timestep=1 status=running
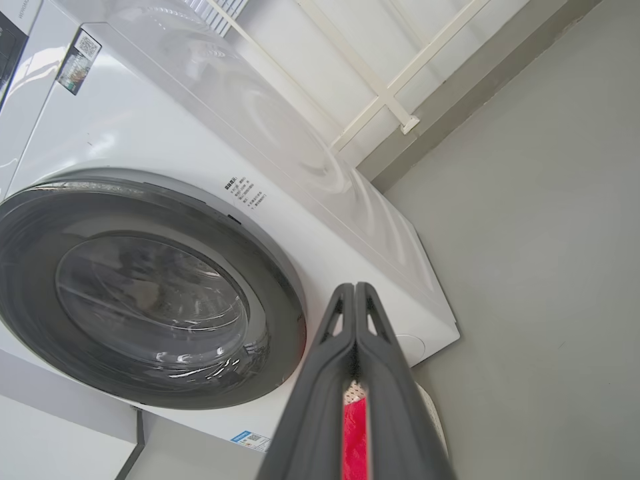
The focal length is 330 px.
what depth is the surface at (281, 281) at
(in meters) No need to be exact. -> about 0.46 m
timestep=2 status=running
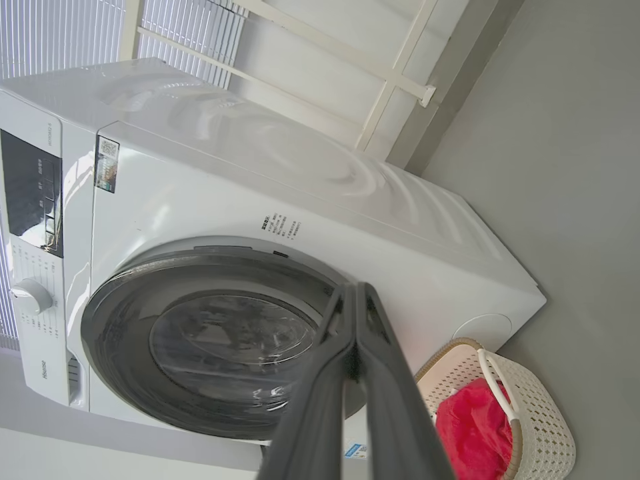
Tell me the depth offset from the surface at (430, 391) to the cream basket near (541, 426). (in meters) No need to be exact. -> about -0.17 m
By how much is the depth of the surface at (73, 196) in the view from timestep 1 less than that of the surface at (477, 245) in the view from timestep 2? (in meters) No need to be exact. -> 0.20 m
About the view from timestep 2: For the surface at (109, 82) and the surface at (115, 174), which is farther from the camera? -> the surface at (109, 82)
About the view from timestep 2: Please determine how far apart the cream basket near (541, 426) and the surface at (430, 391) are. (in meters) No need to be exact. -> about 0.20 m
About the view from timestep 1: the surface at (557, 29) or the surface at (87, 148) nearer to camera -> the surface at (87, 148)
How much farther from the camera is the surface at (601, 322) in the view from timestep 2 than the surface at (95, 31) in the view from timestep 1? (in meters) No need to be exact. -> 0.09 m
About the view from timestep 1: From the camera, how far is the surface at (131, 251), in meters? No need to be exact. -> about 0.51 m
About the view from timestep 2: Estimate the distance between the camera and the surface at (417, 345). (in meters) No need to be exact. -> about 0.53 m
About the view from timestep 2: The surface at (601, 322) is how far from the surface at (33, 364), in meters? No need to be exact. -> about 0.98 m
